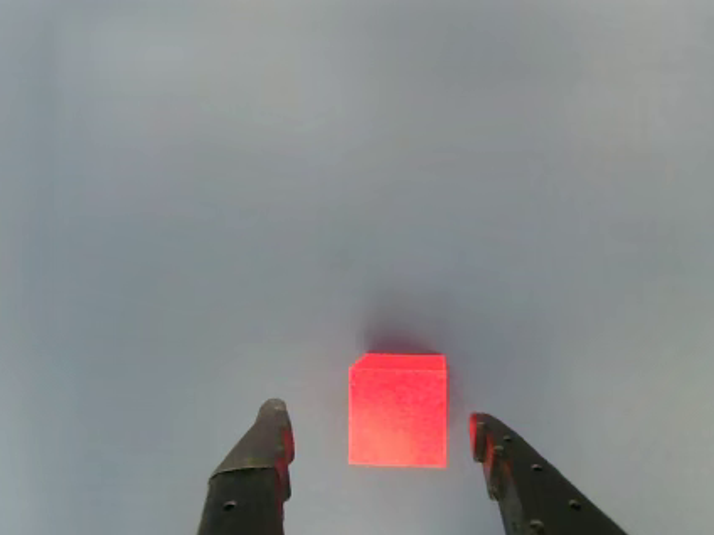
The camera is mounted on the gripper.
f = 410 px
Input: Distance from the red cube at pixel (398, 411) to the point at (379, 328), in centimetres? Return JSON.
Output: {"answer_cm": 4.7}
Input: What depth does the camera see the red cube at pixel (398, 411) at, in centimetres? Return JSON.
Output: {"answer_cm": 13.2}
Input: What depth would a depth sensor at the camera report for the point at (379, 328), in centimetres? Return JSON.
Output: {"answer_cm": 17.4}
Input: How far is the point at (56, 461) from me, looking through this camera, in centimetres? Return JSON.
Output: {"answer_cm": 19.2}
Input: How far does the camera sit from the point at (544, 350), in centimetres? Return JSON.
Output: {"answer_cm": 16.5}
Input: Give the depth of the point at (650, 436) relative to the camera. Answer in centimetres. Return JSON.
Output: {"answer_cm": 15.8}
Input: How far away from the viewer does the point at (280, 312) sit, in centimetres? Return JSON.
Output: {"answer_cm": 18.0}
Input: The point at (689, 386) — depth, in centimetres? Return JSON.
Output: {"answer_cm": 15.7}
